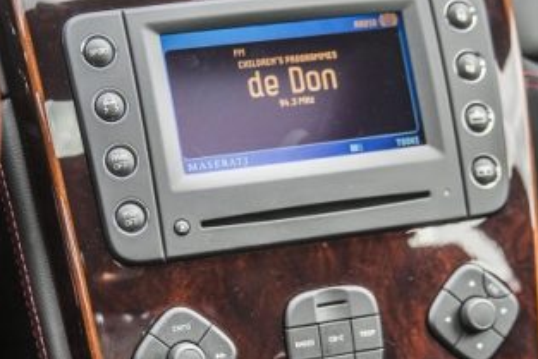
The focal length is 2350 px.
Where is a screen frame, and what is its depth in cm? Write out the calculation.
Pixel: (299, 179)
Endpoints: (145, 131), (458, 141)
Apparent size = √((458 - 145)² + (141 - 131)²) = 313 px
Physical size ≈ 17.1 cm
Distance from the camera = focal length · physical size / apparent size = 2350 · 17.1 / 313 = 128.4 cm
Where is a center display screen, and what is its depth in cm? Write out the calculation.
Pixel: (293, 91)
Endpoints: (172, 102), (413, 81)
Apparent size = √((413 - 172)² + (102 - 81)²) = 242 px
Physical size ≈ 13.2 cm
Distance from the camera = focal length · physical size / apparent size = 2350 · 13.2 / 242 = 128.2 cm
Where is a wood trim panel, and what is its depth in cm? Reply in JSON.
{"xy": [262, 277], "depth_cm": 129.1}
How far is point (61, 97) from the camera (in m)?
1.258
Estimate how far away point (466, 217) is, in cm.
133.0
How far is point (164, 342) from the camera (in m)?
1.274
